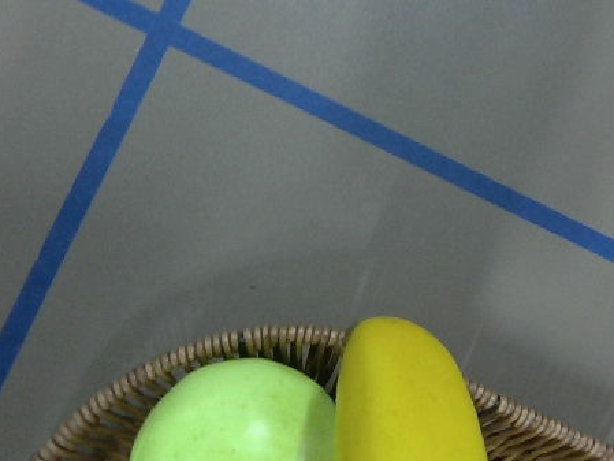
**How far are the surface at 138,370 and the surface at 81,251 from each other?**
about 2.6 in

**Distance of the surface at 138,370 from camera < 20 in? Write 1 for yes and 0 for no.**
1

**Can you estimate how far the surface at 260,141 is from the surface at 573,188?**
about 5.9 in

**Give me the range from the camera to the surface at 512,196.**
about 11.4 in

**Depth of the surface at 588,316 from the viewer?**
about 11.5 in

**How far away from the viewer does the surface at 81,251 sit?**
about 10.9 in

